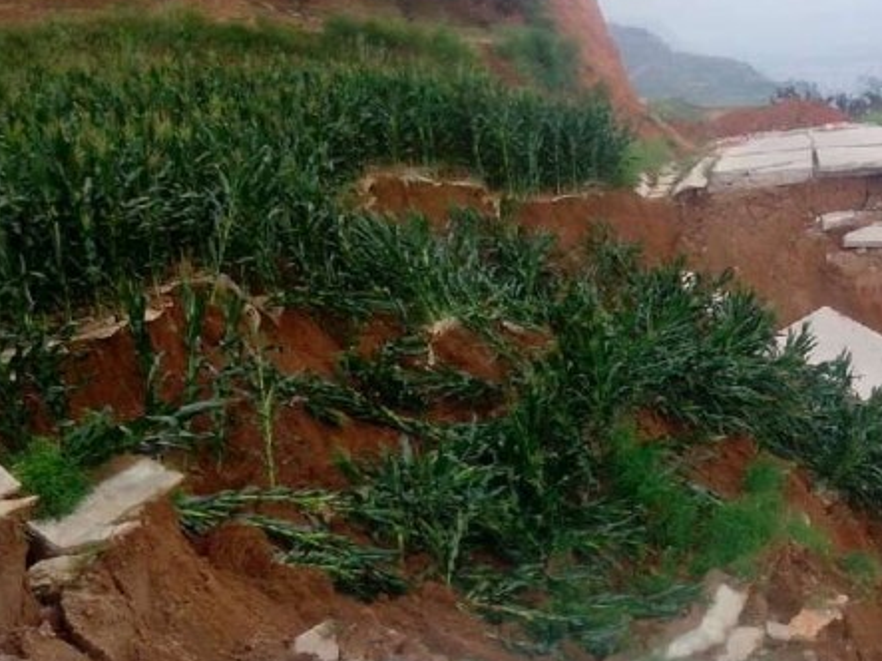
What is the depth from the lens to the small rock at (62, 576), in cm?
393.6
